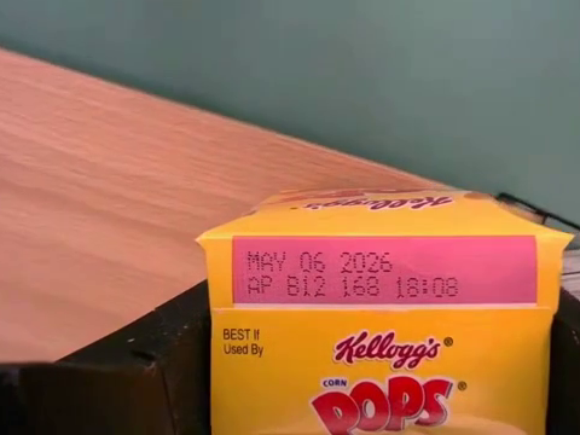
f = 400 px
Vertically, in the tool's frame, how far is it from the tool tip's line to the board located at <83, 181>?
0.003 meters up
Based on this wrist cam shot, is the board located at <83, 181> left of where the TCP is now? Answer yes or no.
yes
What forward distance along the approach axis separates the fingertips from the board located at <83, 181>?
0.095 meters
